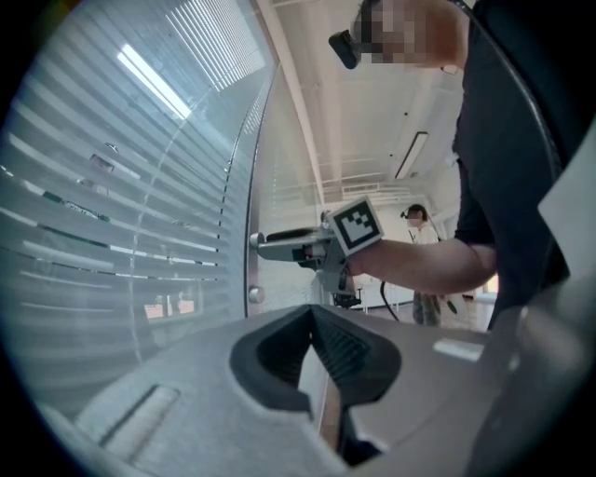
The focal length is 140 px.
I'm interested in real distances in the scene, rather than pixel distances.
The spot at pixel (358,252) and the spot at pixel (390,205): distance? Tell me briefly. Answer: Looks like 4.24 metres.
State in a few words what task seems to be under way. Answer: Using a hand-held gripper at a glass panel
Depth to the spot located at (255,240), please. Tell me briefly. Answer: Roughly 0.23 metres from the viewpoint.
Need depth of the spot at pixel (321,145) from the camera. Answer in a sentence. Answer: Its depth is about 2.52 metres.
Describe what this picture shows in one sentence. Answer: A fisheye view past a gripper's dark jaws shows a person in a dark top holding another gripper device near a glass panel with blinds, with a second person in the bright room behind.
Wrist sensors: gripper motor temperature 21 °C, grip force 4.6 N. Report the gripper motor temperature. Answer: 21 °C
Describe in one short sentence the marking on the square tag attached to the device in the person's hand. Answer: It has a black-and-white blocky square pattern, like a fiducial marker.
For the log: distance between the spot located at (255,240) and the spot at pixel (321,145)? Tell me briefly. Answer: Roughly 2.97 metres in a straight line.
